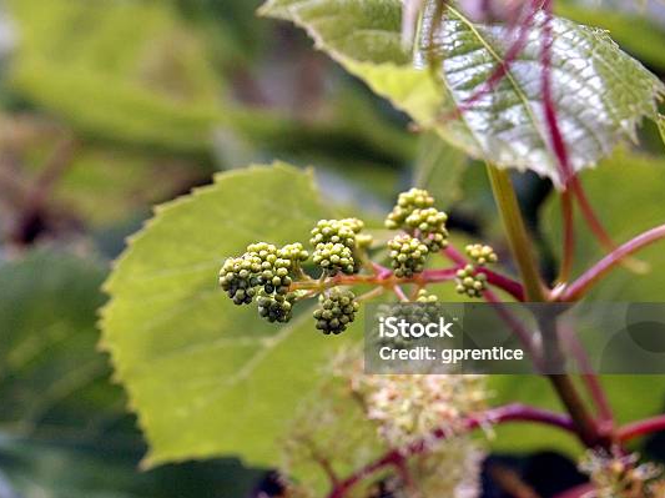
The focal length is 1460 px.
Q: need distance the flower cluster near (351, 266) to the red stem near (589, 377)
In meters, please. Format: JSON
A: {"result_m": 0.119}
Q: which one is more distant the large green leaf near (207, 333) or the flower cluster near (351, 266)
Format: JSON
A: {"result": "large green leaf"}
Q: How far does the camera sit from the vine stem near (539, 296)? In meters, please. Format: JSON
A: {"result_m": 0.317}
Q: how about the red stem near (589, 377), is it farther than 0.5 m from the camera
Format: JSON
A: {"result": false}
Q: Under 0.8 m from the camera, the spot at pixel (147, 275)? Format: JSON
A: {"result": true}
Q: Give me the depth of the spot at pixel (191, 271). In meters, please. Format: JSON
A: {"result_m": 0.353}
Q: Estimate the distance between the camera and the spot at pixel (162, 357). In meters, please. Format: JSON
A: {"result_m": 0.374}
Q: What is the true 3D distance from the vine stem near (539, 296) to the large green leaf near (207, 333)? In meters, please. Format: JSON
A: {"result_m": 0.095}
